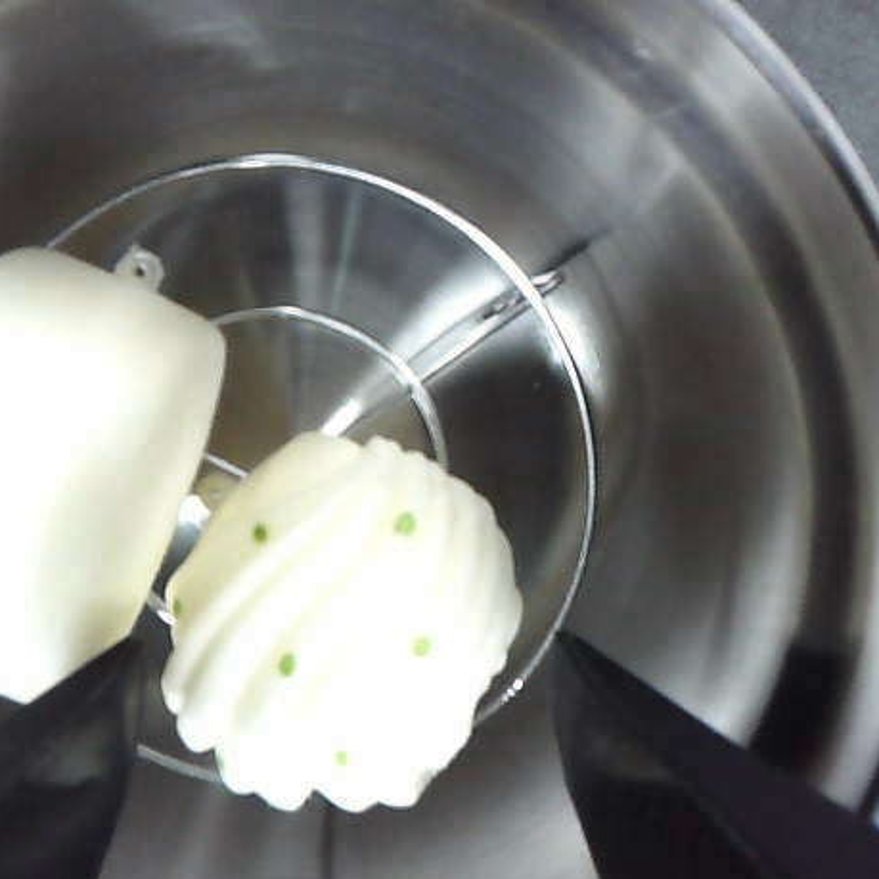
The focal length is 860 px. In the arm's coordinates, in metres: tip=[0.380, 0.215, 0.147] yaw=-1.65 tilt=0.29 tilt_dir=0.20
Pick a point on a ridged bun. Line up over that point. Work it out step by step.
Ridged bun: at (339, 613)
Spot straight below the gripper: (353, 664)
Offset right in the picture ≈ -0.002 m
Offset up in the picture ≈ 0.009 m
Picture right, in the arm's axes = (cos(yaw), sin(yaw)) = (cos(-1.65), sin(-1.65)) = (-0.079, -0.997)
Picture up, in the arm's axes = (-sin(yaw), cos(yaw)) = (0.997, -0.079)
Move = offset right * picture right + offset up * picture up = -0.002 * (-0.079, -0.997) + 0.009 * (0.997, -0.079) = (0.009, 0.001) m
Target = tip + move = (0.380, 0.215) + (0.009, 0.001) = (0.389, 0.216) m
Length of the move = sqrt(0.009^2 + 0.001^2) = 0.009 m
Already lined up (within 0.02 m)? 0.009 < 0.02, so yes
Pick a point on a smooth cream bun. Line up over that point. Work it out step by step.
Smooth cream bun: at (25, 468)
Spot straight below the gripper: (353, 664)
Offset right in the picture ≈ -0.038 m
Offset up in the picture ≈ 0.029 m
Picture right, in the arm's axes = (cos(yaw), sin(yaw)) = (cos(-1.65), sin(-1.65)) = (-0.079, -0.997)
Picture up, in the arm's axes = (-sin(yaw), cos(yaw)) = (0.997, -0.079)
Move = offset right * picture right + offset up * picture up = -0.038 * (-0.079, -0.997) + 0.029 * (0.997, -0.079) = (0.032, 0.036) m
Target = tip + move = (0.380, 0.215) + (0.032, 0.036) = (0.412, 0.251) m
Length of the move = sqrt(0.032^2 + 0.036^2) = 0.048 m
Already lined up (within 0.02 m)? 0.048 >= 0.02, so no
